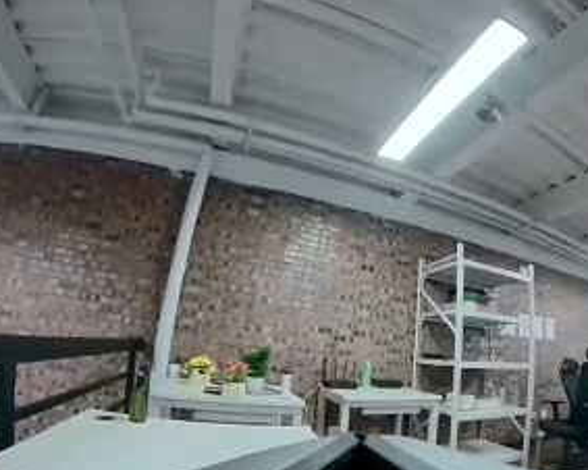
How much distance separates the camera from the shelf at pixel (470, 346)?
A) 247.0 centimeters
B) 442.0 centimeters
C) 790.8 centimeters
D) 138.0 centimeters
A) 247.0 centimeters
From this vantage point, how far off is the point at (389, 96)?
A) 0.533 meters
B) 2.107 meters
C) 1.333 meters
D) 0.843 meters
B) 2.107 meters
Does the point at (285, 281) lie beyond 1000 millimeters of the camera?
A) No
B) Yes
B) Yes
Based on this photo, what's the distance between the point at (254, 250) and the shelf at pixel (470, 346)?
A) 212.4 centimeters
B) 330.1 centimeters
A) 212.4 centimeters
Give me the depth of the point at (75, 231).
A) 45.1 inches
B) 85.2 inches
B) 85.2 inches
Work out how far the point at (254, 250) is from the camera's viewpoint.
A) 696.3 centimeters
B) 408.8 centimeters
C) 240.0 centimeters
C) 240.0 centimeters
